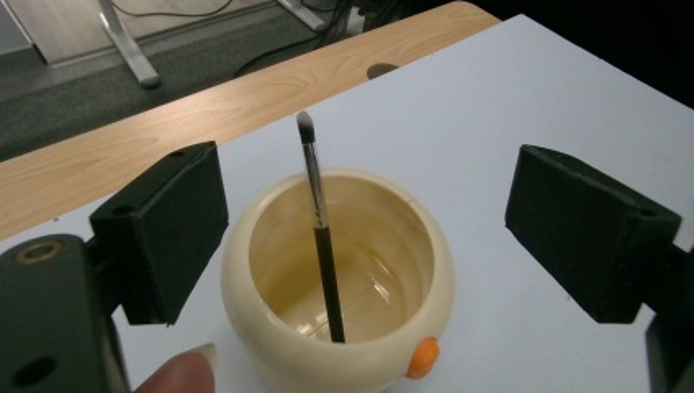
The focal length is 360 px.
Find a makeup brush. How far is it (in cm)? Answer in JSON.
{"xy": [321, 230], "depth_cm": 16.7}
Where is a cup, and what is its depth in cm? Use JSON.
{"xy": [393, 262], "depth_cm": 21.3}
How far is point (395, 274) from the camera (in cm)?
21.9
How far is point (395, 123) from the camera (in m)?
0.346
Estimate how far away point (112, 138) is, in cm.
32.5
